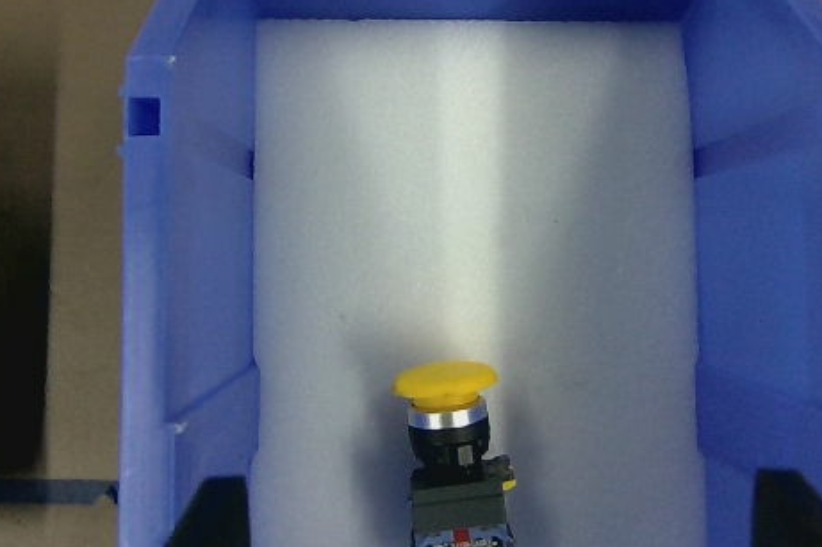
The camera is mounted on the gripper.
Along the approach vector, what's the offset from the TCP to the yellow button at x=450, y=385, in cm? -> 13.0
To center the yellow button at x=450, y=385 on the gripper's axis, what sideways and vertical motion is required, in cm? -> 0.7 to the left; 2.4 down
